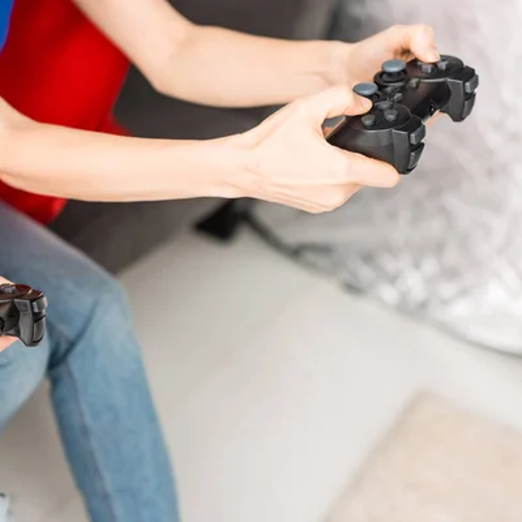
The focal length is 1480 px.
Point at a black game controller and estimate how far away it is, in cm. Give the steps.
Position in the image: (406, 108)
Edges: (345, 149), (470, 67)
Size in pixels = sqrt((470 - 345)**2 + (149 - 67)**2) = 149 px
True size ~ 14.0 cm
Distance = focal length * true size / size in pixels = 1480 * 14.0 / 149 = 139.1 cm
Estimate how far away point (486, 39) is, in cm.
200.5
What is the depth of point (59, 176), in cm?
148.2
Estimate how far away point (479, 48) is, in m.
2.013
